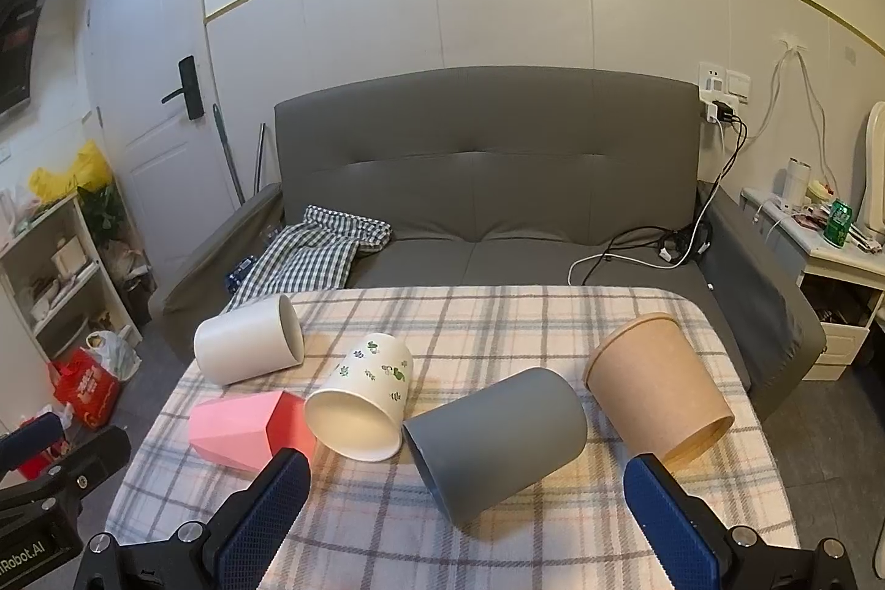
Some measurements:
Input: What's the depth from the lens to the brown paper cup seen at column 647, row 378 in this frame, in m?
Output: It's roughly 0.218 metres from the lens.
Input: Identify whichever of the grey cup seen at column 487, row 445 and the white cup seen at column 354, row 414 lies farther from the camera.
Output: The farther one is the white cup.
